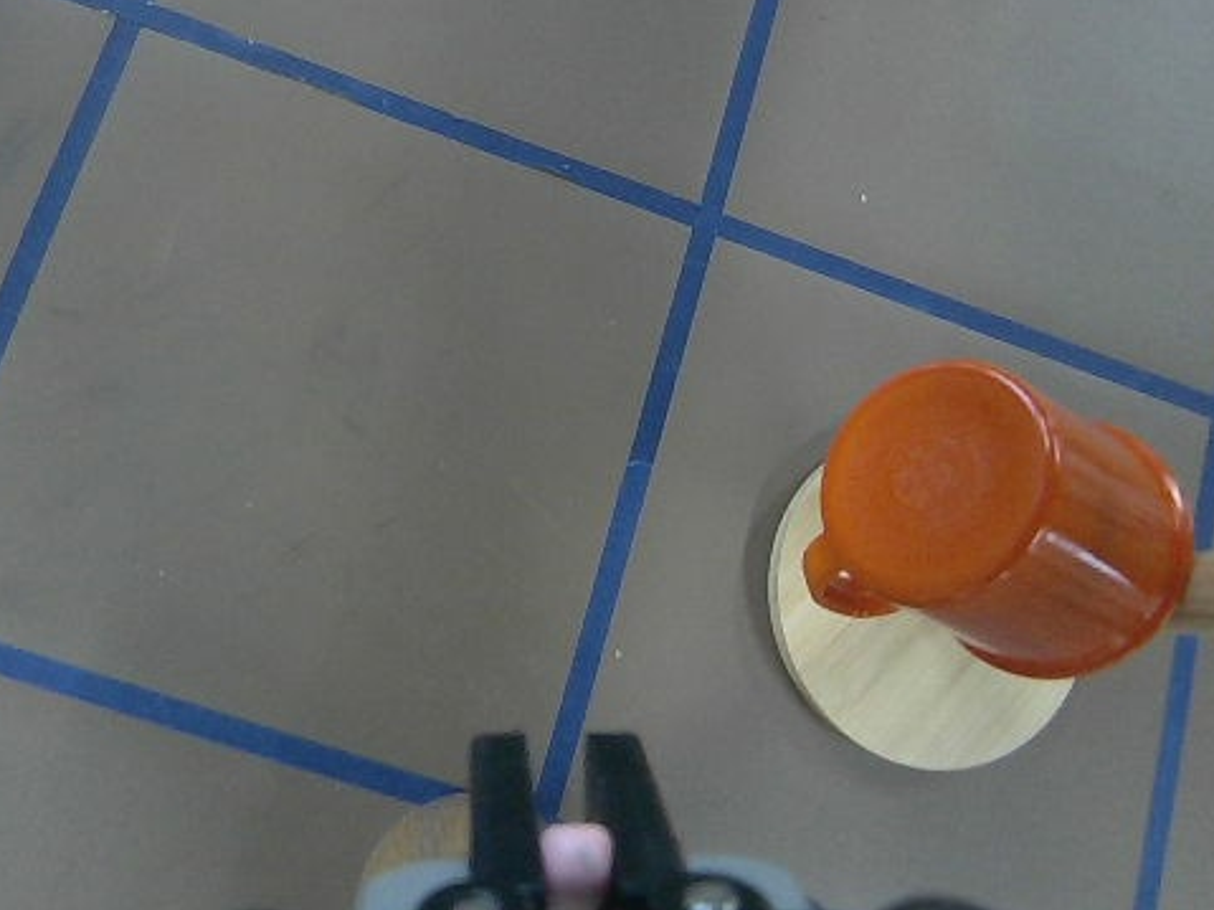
How wide is the orange cup from the gripper's point of view?
(a) 1 cm
(b) 10 cm
(c) 5 cm
(d) 2 cm
-> b
